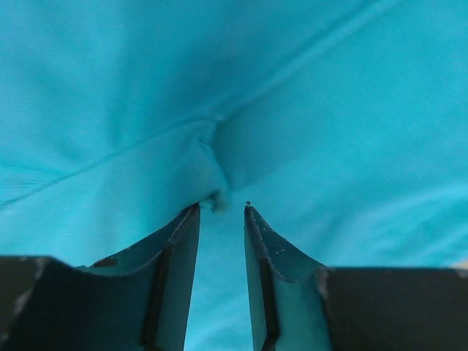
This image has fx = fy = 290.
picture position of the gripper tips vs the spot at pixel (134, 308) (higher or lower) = higher
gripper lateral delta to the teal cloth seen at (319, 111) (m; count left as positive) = -0.05
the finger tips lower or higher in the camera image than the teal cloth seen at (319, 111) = lower
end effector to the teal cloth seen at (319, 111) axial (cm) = 4
